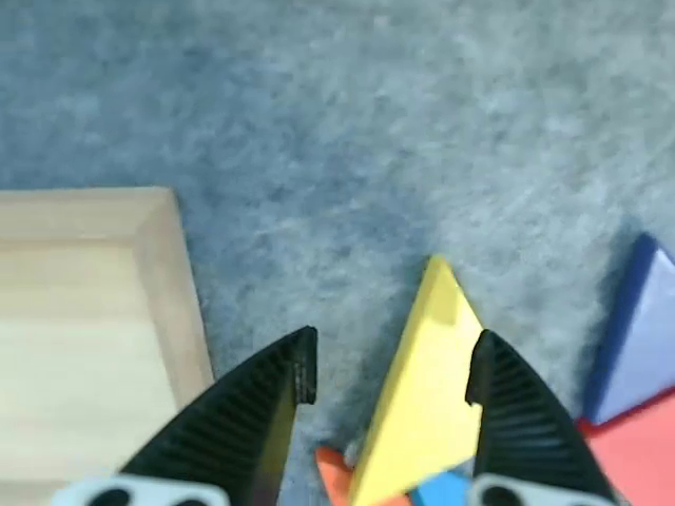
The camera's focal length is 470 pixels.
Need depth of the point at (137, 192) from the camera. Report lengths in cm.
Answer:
11.5
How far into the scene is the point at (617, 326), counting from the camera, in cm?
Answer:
13.4
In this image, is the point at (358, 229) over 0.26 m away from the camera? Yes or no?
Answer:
no
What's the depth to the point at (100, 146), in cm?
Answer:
11.2
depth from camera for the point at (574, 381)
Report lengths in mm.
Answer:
151
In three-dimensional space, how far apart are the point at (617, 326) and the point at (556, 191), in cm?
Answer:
4.5
